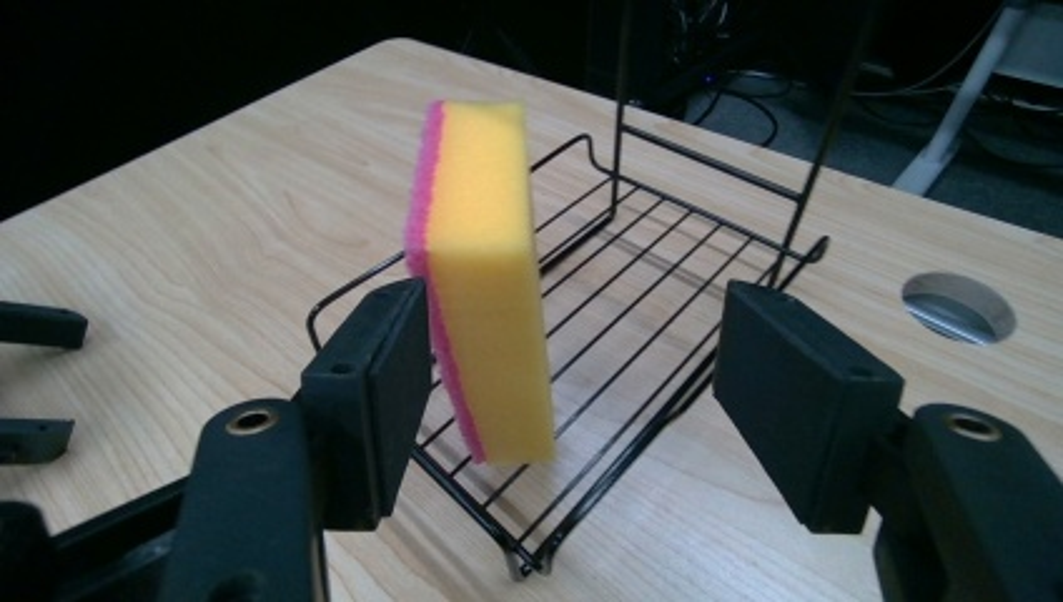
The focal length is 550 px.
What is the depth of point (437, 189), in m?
0.135
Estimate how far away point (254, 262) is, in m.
0.348
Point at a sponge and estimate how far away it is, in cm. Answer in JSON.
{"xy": [470, 232], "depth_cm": 12.4}
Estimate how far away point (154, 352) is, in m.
0.303
